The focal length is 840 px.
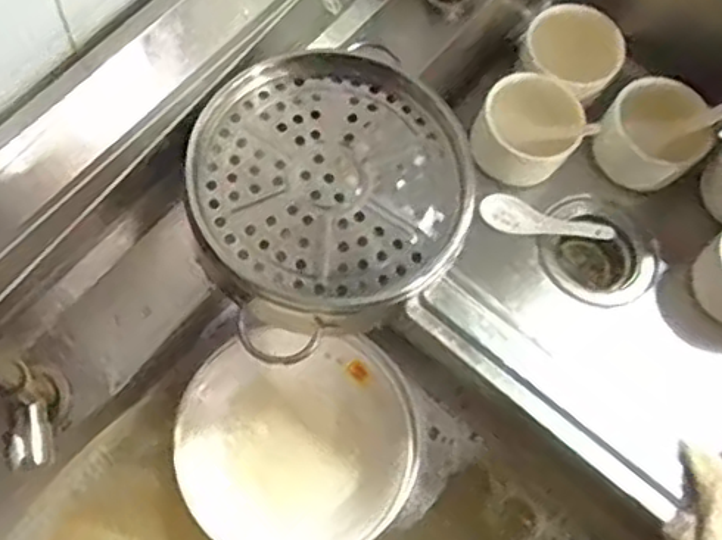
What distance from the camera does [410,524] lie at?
2.046 ft

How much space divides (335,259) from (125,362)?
0.154 meters

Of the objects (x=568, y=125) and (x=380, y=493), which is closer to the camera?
(x=380, y=493)

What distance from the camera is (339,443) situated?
0.643m

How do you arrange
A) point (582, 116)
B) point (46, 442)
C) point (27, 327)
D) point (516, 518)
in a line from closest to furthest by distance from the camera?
point (46, 442) → point (27, 327) → point (516, 518) → point (582, 116)

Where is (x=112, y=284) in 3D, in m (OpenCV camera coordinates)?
(-0.172, 0.010, 0.569)

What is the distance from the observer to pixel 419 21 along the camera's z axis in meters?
0.687

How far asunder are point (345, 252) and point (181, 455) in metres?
0.198

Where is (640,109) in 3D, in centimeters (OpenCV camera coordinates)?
(28.0, -16.5, 86.4)

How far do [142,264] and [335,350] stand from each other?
16.3 cm

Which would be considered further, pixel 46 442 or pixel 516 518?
pixel 516 518

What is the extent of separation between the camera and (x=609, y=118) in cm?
79.2

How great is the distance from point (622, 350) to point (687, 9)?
34.1 cm

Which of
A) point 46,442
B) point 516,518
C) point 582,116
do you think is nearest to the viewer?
point 46,442

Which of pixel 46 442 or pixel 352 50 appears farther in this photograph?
pixel 352 50

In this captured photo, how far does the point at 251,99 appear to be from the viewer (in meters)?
0.575

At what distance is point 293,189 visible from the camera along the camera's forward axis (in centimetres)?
56.2

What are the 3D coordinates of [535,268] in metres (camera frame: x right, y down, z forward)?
(0.162, -0.004, 0.815)

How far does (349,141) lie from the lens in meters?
0.581

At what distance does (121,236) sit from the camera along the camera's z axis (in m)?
0.586

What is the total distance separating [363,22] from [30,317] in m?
0.344

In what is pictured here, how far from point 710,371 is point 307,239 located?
1.423ft

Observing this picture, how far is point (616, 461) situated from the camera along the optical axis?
22.20 inches
